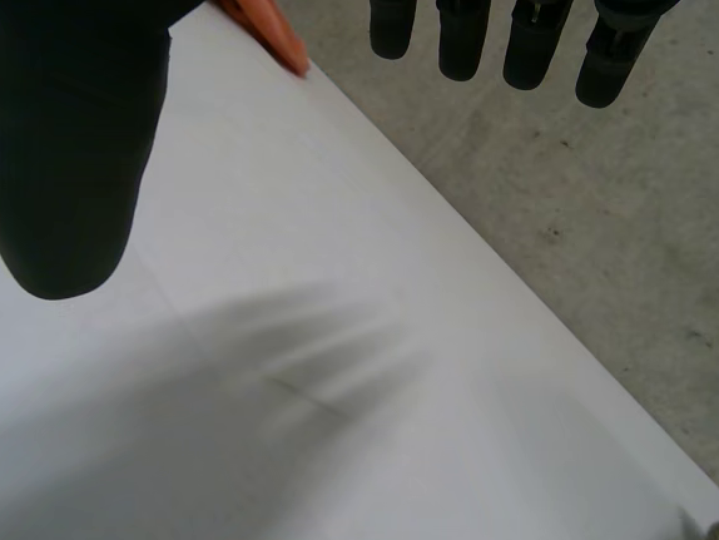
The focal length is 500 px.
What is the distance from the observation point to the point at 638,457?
18.65 inches

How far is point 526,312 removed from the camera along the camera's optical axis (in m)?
0.583

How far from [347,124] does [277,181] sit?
0.305 metres

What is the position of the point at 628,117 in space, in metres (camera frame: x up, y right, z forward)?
(0.190, 0.334, 0.596)

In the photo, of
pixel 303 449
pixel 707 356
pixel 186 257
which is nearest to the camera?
pixel 303 449

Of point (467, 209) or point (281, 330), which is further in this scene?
point (467, 209)

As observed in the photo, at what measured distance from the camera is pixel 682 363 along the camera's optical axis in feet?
1.950

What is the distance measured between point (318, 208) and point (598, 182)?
0.407m

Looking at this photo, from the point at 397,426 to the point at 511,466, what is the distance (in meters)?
0.097

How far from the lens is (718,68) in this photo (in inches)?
21.44

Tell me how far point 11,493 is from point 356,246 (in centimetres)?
28.8

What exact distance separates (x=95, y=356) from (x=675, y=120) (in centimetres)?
64.7

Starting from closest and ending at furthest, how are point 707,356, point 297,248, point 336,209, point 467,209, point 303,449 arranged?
point 303,449 → point 297,248 → point 336,209 → point 707,356 → point 467,209

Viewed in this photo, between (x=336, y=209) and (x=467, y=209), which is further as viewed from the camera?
(x=467, y=209)

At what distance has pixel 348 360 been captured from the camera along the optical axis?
0.285 m

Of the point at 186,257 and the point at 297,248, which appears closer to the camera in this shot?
the point at 186,257

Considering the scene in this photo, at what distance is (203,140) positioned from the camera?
1.184ft

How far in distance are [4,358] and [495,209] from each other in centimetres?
62.3

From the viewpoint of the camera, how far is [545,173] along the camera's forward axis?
2.142 ft

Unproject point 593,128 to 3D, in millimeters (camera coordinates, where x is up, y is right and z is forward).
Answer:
(182, 299, 617)

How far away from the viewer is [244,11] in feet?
2.099

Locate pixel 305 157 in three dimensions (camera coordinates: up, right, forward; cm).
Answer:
(10.8, -5.2, 47.1)

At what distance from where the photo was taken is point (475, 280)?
541mm
